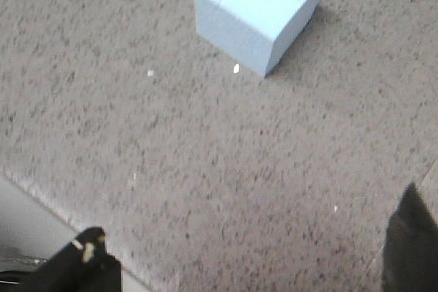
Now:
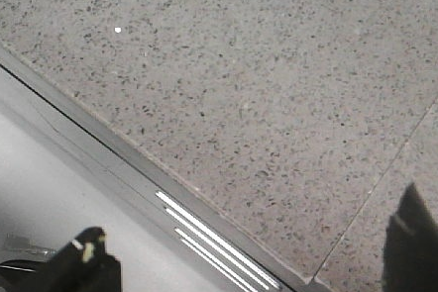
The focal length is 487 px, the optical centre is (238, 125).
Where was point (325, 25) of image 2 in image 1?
[300, 142]
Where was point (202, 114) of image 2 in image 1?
[187, 238]
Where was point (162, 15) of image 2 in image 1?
[148, 136]
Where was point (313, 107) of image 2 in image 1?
[289, 228]
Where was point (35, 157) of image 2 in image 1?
hidden
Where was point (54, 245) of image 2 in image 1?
[45, 255]
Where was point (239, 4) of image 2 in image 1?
[220, 123]
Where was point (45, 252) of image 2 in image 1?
[36, 262]
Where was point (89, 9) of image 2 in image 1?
[79, 132]
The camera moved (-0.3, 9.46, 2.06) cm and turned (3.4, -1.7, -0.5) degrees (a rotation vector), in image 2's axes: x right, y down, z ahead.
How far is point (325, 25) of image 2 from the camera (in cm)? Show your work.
Match in image 1: (300, 142)
Lens distortion: small
Corrected for the turn = (300, 142) rotated by (-3.4, 1.7, 0.5) degrees = (315, 172)
Parallax in y = 172 − 25 = 147 px
Pixels from centre = 172 − 125 = 47 px
Depth = (focal length × move down − pixels from centre × move ahead) ÷ parallax = (487 × 9.46 − 47 × 2.06) ÷ 147 = (4607.02 − 96.82) ÷ 147 = 4510.2 ÷ 147 = 30.7 cm
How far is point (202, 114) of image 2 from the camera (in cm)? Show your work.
Match in image 1: (187, 238)
Lens distortion: small
Corrected for the turn = (187, 238) rotated by (-3.4, 1.7, 0.5) degrees = (200, 268)
Parallax in y = 268 − 114 = 154 px
Pixels from centre = 268 − 125 = 143 px
Depth = (focal length × move down − pixels from centre × move ahead) ÷ parallax = (487 × 9.46 − 143 × 2.06) ÷ 154 = (4607.02 − 294.58) ÷ 154 = 4312.44 ÷ 154 = 28.0 cm
